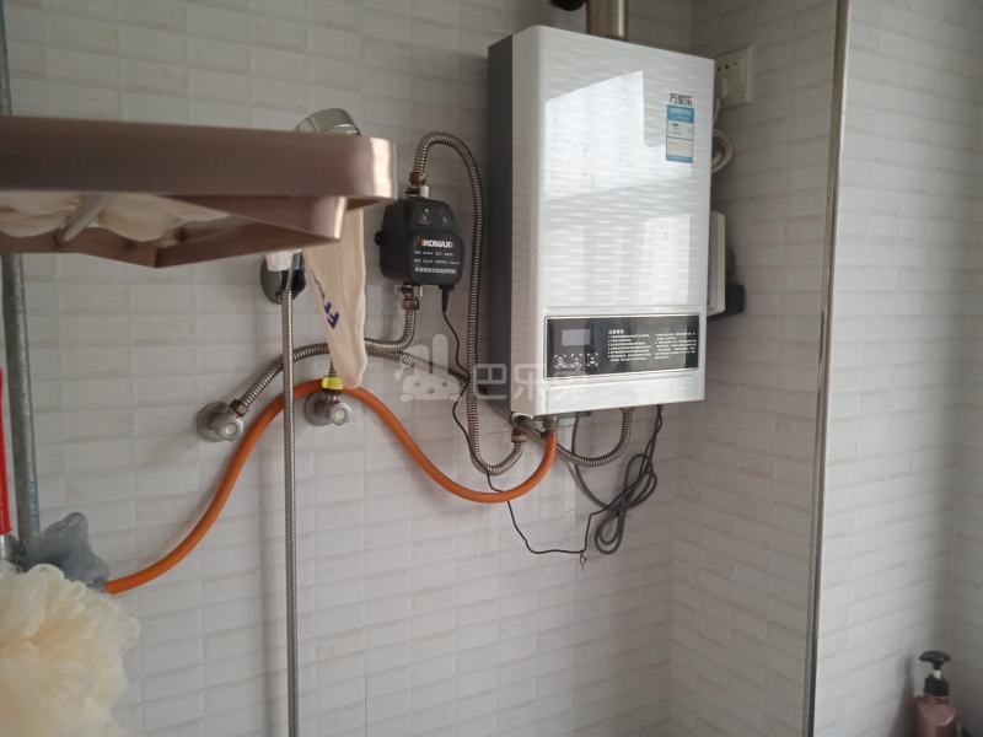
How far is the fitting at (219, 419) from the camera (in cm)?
99.6
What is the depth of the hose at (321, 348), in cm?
104.5
